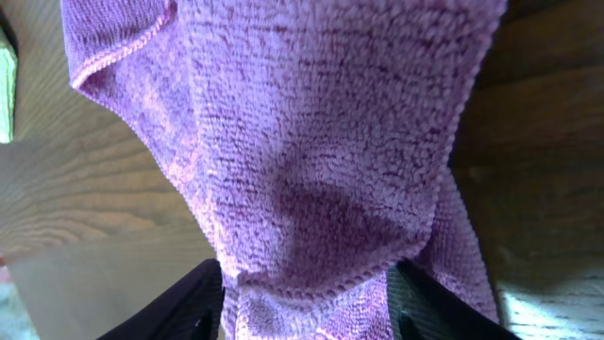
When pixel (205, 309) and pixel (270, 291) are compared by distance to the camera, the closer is pixel (205, 309).
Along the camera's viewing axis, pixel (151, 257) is 21.5 centimetres out.
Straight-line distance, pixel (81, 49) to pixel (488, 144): 16.6 centimetres.
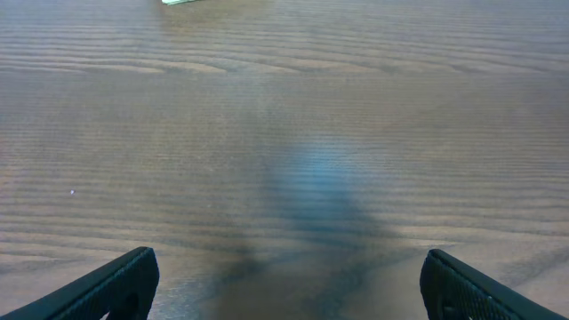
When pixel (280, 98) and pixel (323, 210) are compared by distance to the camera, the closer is pixel (323, 210).
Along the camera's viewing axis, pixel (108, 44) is 30.8 centimetres out.
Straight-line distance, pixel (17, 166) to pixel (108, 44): 15.7 centimetres.
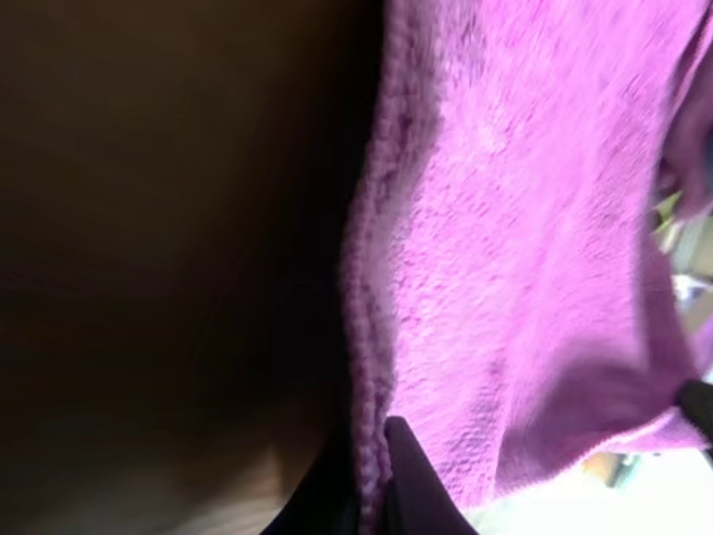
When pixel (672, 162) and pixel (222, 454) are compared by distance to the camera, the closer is pixel (222, 454).
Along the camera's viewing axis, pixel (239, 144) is 6.1 centimetres out.
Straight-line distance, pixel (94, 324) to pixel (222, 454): 3.5 centimetres.
